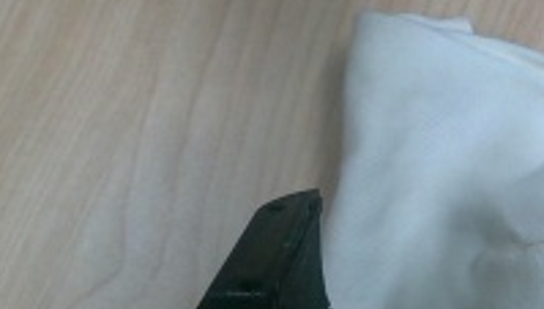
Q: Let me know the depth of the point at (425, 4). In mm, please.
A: Maybe 174 millimetres.
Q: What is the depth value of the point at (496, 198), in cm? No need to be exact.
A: Depth: 13 centimetres.
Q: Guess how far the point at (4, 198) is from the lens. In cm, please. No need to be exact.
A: It's about 20 centimetres away.
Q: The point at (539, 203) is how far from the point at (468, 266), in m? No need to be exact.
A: Close to 0.02 metres.
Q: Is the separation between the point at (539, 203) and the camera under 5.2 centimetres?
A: nope
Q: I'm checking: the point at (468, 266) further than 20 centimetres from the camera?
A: nope
